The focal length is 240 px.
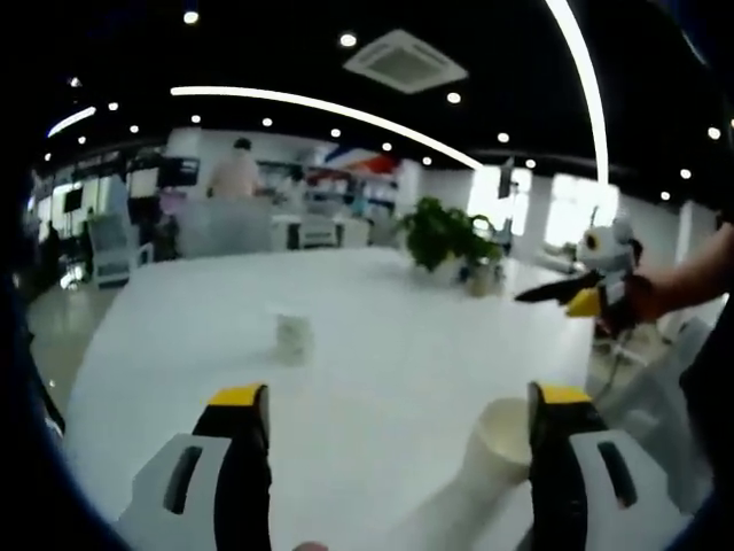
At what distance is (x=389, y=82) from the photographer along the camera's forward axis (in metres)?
1.967

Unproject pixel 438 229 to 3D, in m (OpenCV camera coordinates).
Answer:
(0.145, -0.166, 0.734)

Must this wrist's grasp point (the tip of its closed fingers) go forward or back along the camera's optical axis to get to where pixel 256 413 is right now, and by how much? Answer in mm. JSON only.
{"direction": "back", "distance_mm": 47}

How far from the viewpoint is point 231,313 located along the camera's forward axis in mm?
455

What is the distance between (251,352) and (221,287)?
353 mm

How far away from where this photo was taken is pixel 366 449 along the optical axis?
0.738 feet

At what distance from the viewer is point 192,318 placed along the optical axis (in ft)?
1.289

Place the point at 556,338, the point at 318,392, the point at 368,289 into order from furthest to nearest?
the point at 368,289
the point at 556,338
the point at 318,392

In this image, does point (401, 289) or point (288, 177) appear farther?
point (288, 177)

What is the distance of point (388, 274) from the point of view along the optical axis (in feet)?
3.015

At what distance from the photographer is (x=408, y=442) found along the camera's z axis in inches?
9.50

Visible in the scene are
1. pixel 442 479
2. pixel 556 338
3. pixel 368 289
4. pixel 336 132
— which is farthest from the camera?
pixel 336 132

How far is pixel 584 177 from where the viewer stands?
11.732ft

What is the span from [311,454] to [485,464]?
0.590ft

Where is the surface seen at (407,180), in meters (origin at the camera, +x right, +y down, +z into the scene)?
(0.419, -2.655, 5.981)

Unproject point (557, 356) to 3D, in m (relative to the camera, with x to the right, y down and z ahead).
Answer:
(0.383, 0.170, 0.450)

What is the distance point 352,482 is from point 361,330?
32.9 cm

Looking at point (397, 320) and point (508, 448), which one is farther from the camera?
point (397, 320)

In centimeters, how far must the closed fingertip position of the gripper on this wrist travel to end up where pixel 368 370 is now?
26.2

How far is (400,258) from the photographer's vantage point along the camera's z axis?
1227 mm

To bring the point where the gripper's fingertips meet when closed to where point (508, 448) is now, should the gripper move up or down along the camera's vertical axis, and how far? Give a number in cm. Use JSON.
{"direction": "down", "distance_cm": 8.3}

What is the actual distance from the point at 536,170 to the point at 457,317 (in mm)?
5527

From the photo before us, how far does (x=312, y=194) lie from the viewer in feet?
15.765

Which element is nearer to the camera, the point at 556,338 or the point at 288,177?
the point at 556,338

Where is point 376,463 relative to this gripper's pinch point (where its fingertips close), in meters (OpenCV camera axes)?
(-0.013, 0.142, 0.084)

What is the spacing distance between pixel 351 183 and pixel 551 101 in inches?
135.73

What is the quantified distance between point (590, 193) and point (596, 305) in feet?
17.984
